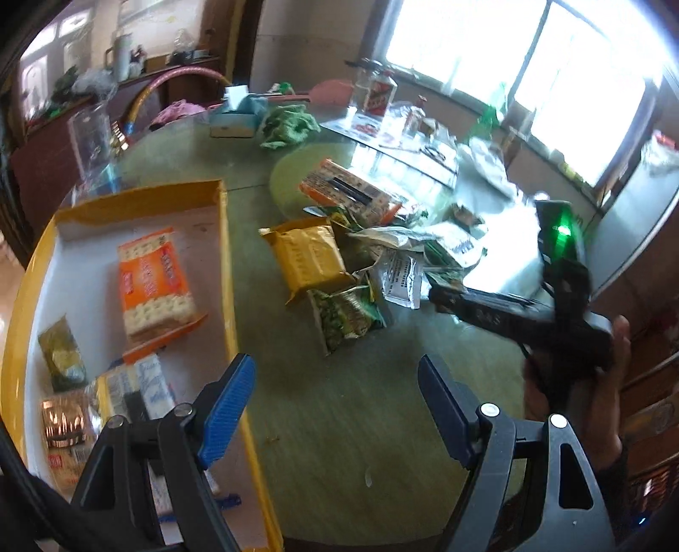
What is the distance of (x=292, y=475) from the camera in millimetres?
165

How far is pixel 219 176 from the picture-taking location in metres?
0.33

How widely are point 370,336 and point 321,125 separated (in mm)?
471

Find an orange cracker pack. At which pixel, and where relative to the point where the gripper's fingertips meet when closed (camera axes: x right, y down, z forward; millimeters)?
[154,286], offset (-139, -35, 35)

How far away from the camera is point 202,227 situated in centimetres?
23.9

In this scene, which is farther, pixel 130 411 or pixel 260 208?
pixel 260 208

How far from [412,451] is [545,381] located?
13.0cm

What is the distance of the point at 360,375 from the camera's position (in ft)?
0.76

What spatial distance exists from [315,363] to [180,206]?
0.21 metres

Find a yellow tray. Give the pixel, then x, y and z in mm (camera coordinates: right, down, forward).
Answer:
(226, 263), at (-82, -18, 183)

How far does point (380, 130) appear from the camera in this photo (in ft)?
1.88

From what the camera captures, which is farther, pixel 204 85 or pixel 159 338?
pixel 204 85

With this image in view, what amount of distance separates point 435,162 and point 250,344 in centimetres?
55.0

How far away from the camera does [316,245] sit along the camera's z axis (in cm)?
22.2

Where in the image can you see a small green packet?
(61, 354)

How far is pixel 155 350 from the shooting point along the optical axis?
0.15m

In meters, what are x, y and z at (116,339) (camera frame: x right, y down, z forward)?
(-0.168, 0.040, 0.144)

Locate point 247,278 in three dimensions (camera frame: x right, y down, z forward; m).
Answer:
(-0.092, -0.009, 0.262)

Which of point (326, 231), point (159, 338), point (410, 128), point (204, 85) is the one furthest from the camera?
point (204, 85)

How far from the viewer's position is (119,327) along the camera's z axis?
0.500 feet
